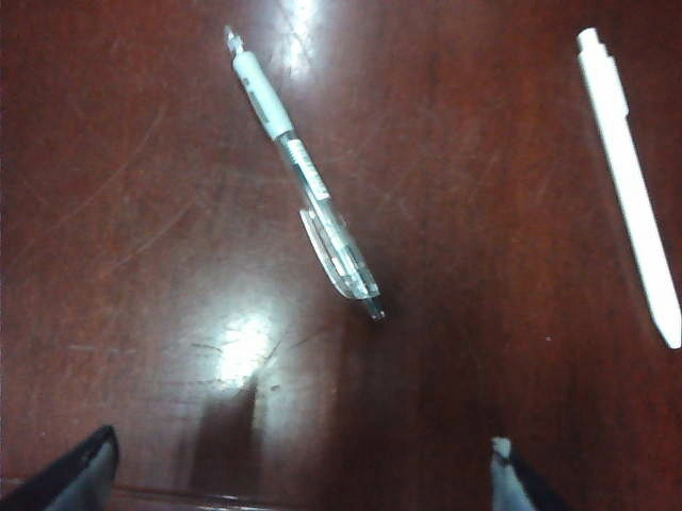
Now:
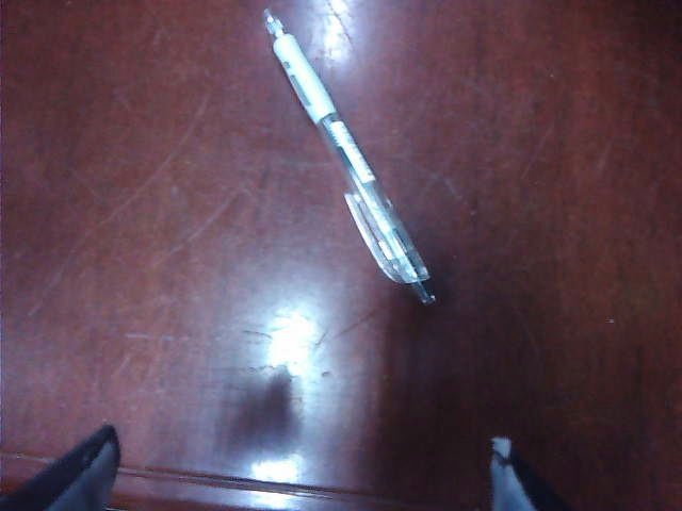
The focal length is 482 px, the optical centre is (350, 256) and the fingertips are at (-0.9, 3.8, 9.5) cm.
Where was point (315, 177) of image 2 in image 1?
[271, 192]
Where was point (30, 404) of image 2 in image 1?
out of view
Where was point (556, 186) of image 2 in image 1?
[500, 211]
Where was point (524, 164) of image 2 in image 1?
[472, 188]
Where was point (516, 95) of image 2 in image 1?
[465, 123]
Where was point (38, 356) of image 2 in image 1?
out of view
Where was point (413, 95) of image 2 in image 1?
[368, 117]
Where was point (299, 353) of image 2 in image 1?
[249, 367]
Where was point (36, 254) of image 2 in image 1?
out of view
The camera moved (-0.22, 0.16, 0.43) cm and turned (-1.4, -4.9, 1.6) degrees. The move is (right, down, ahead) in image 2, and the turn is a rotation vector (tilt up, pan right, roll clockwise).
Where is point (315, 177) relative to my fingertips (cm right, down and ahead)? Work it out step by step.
Same point in image 1: (271, 192)
Lens distortion: small
With the camera's turn undone = (271, 192) rotated by (1.4, 4.9, -1.6) degrees = (311, 182)
Shift in y = 182 − 177 = 5 px, too small to triangulate
Estimated depth ≈ 20.1 cm
Right of the camera = (x − centre x) × depth / focal length = (315 − 350) × 20.1 / 482 = -1.5 cm
Down from the camera = (y − centre y) × depth / focal length = (177 − 256) × 20.1 / 482 = -3.3 cm
From the fingertips = (right, down, depth) − fingertips = (-1.5, -3.3, 20.1) − (-0.9, 3.8, 9.5) = (-0.6, -7.1, 10.6) cm
Between the fingers? no
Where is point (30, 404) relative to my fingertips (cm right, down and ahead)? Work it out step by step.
Same point in image 1: out of view, so can't triangulate
Estimated depth ≈ 19.4 cm
Right of the camera = (x − centre x) × depth / focal length = (30 − 350) × 19.4 / 482 = -12.9 cm
Down from the camera = (y − centre y) × depth / focal length = (404 − 256) × 19.4 / 482 = 6.0 cm
From the fingertips = (right, down, depth) − fingertips = (-12.9, 6.0, 19.4) − (-0.9, 3.8, 9.5) = (-12.0, 2.2, 9.9) cm
Between the fingers? no
